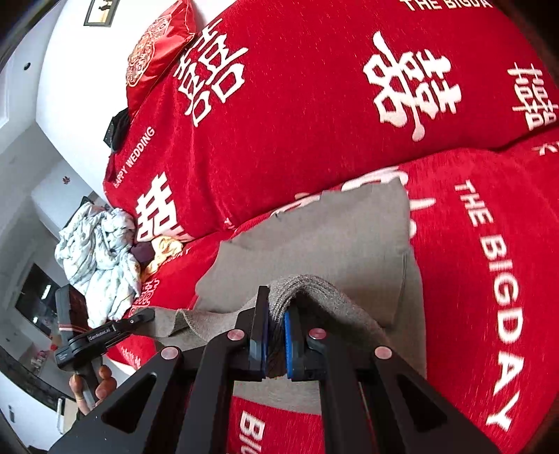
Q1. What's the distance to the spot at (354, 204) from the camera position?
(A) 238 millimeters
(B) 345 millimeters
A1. B

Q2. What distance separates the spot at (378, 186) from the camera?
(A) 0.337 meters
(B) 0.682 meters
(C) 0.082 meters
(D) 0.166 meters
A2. A

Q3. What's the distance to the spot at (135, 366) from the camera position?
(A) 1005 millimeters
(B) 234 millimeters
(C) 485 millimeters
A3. C

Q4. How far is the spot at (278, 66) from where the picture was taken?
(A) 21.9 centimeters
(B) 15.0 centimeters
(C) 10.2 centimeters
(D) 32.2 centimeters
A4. D

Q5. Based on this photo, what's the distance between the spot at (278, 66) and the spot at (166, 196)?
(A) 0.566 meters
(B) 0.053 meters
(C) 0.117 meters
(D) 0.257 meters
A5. A

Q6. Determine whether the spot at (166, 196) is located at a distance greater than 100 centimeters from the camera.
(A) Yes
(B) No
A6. B

